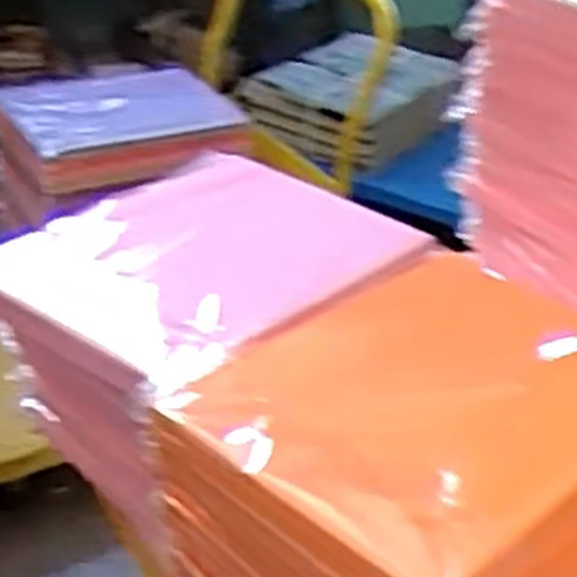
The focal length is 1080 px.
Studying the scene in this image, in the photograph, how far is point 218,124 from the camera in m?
1.94

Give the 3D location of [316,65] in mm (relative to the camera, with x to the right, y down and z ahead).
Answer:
(65, -522, 2557)

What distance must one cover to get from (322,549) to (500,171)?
0.62 m

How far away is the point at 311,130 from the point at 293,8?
27.8 centimetres

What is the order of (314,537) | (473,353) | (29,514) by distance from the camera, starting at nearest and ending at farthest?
(314,537)
(473,353)
(29,514)

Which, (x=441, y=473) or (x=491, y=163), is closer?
(x=441, y=473)

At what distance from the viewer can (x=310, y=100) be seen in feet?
8.32

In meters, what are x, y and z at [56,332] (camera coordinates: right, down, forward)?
(-0.152, 0.029, 0.705)

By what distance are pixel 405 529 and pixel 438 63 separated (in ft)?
6.96

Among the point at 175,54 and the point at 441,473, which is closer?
the point at 441,473

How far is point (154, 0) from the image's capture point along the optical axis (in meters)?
2.69

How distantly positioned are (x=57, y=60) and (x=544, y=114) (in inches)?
80.60

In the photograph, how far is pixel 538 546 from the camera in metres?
0.54

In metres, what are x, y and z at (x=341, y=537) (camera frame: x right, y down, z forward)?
(0.027, 0.126, 0.540)

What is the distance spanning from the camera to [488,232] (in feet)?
3.71

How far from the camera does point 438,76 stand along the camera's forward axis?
8.284 ft

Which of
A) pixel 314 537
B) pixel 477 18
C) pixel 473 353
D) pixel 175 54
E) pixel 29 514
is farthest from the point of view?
pixel 175 54

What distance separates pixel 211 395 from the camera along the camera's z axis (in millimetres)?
619

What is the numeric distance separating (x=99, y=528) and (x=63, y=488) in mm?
106

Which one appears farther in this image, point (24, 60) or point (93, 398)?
point (24, 60)

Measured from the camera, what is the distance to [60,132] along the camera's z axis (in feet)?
6.20

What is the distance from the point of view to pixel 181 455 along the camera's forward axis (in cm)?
61.9

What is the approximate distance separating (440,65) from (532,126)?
156.3 cm
